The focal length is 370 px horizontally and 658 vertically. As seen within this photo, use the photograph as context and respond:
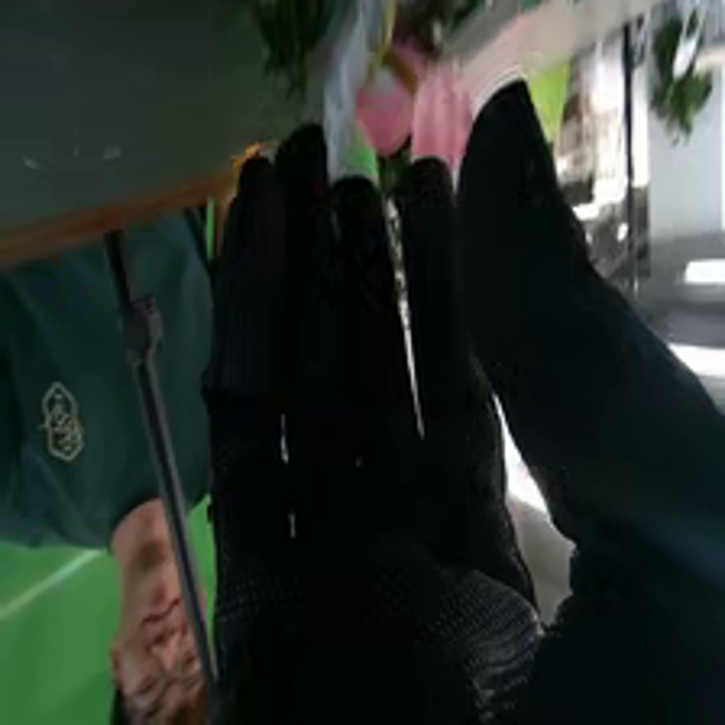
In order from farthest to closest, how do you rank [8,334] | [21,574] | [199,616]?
1. [21,574]
2. [8,334]
3. [199,616]

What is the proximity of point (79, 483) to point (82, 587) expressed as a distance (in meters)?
0.705

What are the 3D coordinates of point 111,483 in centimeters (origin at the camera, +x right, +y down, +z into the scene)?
(-45.2, 12.4, 64.5)

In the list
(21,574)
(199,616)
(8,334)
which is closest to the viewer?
(199,616)

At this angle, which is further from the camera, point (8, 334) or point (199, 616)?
point (8, 334)

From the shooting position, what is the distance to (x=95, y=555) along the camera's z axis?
3.777ft

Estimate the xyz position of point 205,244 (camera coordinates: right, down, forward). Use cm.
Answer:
(-32.6, -13.2, 74.0)

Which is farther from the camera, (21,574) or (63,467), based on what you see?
(21,574)

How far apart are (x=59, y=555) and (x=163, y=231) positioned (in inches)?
33.18

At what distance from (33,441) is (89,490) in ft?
0.290

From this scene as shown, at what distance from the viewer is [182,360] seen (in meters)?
0.697

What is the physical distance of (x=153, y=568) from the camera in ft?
2.110

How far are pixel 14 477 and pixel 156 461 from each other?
414 millimetres

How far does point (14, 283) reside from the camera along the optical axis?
555mm

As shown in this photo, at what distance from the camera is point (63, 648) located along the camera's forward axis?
1.109m

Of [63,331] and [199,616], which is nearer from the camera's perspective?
[199,616]

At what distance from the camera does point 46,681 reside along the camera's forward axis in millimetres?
1090

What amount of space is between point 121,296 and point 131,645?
1.463 ft

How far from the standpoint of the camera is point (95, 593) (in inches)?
45.46

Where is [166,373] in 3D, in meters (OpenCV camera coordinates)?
(-0.375, 0.015, 0.686)

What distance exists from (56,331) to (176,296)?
178mm

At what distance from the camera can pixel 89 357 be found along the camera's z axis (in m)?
0.601

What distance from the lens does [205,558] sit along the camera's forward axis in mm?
1250
